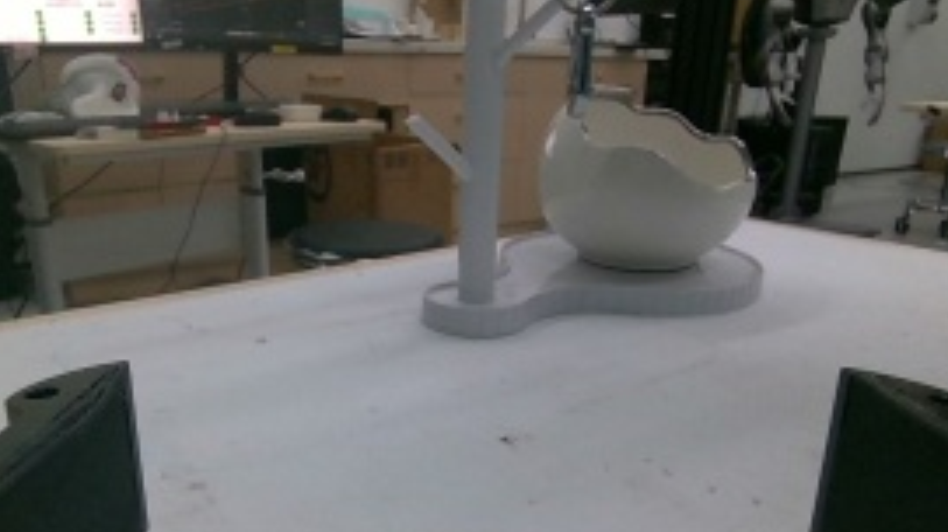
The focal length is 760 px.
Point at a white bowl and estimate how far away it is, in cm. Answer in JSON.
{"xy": [645, 180], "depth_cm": 42.7}
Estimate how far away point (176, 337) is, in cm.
40.5
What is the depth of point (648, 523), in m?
0.249
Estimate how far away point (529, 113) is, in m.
2.455
